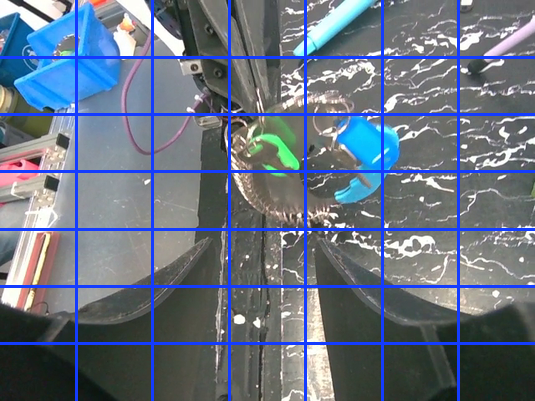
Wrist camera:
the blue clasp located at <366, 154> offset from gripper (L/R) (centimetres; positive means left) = -6
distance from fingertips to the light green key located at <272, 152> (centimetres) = 8
